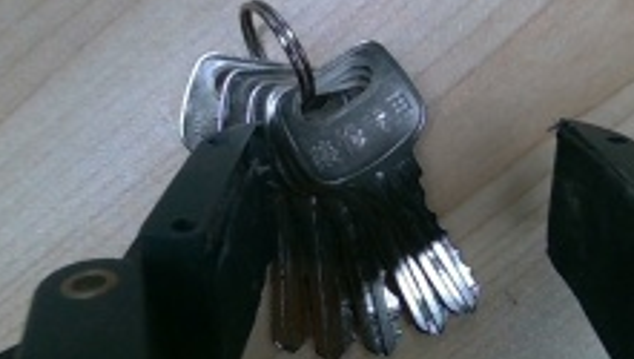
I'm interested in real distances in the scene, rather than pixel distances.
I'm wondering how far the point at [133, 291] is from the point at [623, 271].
6 centimeters.

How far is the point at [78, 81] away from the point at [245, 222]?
5 centimeters.

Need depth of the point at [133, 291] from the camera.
6 centimeters.

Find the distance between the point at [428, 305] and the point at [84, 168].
7 centimeters.

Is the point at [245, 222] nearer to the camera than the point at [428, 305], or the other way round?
The point at [245, 222].

